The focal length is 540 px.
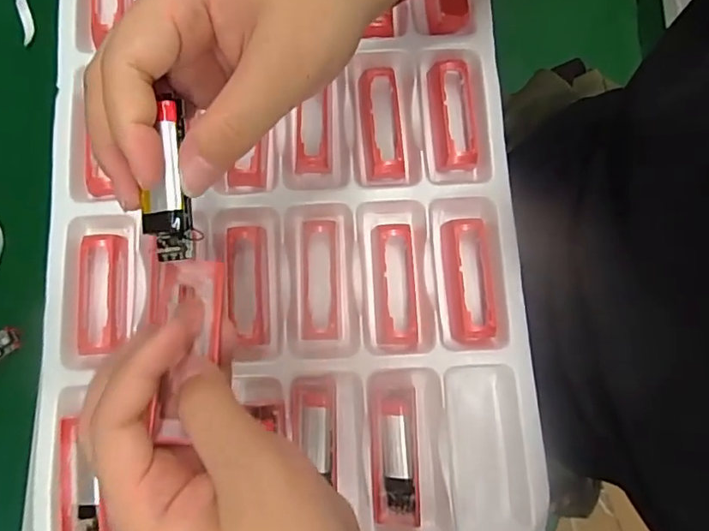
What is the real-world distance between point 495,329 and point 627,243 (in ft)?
0.357

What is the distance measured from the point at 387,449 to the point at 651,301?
0.197m

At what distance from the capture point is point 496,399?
0.377 meters

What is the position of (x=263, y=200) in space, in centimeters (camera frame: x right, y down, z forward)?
(-6.3, -4.5, 36.3)

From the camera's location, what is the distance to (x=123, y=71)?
0.179 meters

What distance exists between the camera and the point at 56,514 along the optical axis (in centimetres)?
33.8

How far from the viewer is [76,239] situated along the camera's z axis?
13.95 inches

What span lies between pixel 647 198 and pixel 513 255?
9.5 centimetres

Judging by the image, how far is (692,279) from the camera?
35.6cm

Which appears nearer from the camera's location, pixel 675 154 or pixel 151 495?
pixel 151 495

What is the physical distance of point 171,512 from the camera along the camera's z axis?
0.205 meters

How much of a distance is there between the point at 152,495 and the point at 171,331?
5.9 cm

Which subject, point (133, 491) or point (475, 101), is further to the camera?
point (475, 101)

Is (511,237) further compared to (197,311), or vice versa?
(511,237)

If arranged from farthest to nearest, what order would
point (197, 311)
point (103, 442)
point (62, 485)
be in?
point (62, 485), point (197, 311), point (103, 442)

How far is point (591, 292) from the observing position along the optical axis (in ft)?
1.274

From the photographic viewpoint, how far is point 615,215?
14.78 inches

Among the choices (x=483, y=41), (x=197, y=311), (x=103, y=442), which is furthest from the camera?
(x=483, y=41)

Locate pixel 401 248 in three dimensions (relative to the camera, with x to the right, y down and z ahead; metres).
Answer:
(0.031, -0.012, 0.359)

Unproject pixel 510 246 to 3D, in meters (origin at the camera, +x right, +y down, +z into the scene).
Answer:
(0.105, -0.014, 0.370)

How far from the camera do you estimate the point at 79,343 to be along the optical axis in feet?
1.133

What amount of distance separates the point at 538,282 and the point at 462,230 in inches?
3.66

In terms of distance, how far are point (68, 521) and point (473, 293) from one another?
28.9cm
